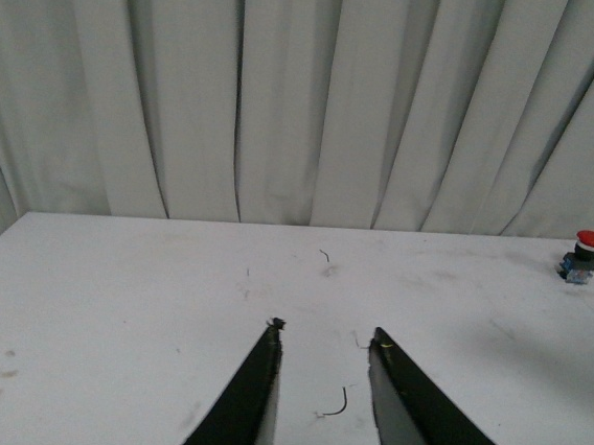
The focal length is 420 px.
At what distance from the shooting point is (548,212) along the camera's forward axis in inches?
27.57

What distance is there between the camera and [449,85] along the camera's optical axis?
0.576m

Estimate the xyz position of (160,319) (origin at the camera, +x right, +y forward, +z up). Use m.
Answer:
(-0.169, 0.506, -0.120)

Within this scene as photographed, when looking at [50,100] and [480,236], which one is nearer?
[50,100]

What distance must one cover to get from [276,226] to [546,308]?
420mm

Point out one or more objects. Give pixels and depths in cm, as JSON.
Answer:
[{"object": "red-capped button", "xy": [585, 255], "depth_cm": 61.3}]

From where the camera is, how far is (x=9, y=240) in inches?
24.66

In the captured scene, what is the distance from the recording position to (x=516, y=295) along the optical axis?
599 millimetres

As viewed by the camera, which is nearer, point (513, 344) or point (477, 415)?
point (477, 415)

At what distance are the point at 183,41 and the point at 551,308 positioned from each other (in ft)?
2.002

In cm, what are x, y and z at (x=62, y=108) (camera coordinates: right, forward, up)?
(-34.0, 59.4, 16.6)

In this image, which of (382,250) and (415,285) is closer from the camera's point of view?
(415,285)

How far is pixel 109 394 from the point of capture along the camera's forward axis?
40.5 centimetres

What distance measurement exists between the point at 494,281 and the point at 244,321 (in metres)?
0.378

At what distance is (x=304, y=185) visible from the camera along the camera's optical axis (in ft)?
2.202

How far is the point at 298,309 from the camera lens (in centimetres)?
53.9

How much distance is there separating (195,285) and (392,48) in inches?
15.92

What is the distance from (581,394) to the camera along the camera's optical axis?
0.457m
